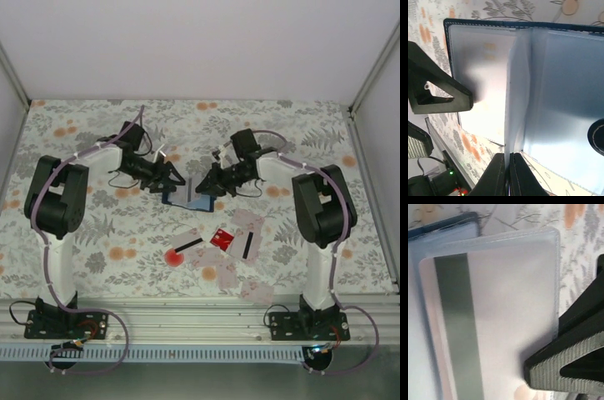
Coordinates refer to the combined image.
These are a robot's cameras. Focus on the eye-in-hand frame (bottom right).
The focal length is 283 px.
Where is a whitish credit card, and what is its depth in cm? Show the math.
Location: (499, 307)
Opposite edges: (431, 338), (558, 320)
Apparent span = √((558 − 431)² + (338 − 320)²) = 128 px
Actual span ≈ 5.7 cm
Distance from the camera = focal length × actual span ÷ apparent span = 283 × 5.7 ÷ 128 = 12.6 cm
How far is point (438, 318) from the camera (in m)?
0.114
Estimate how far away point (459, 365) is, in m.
0.126
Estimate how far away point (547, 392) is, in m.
0.144
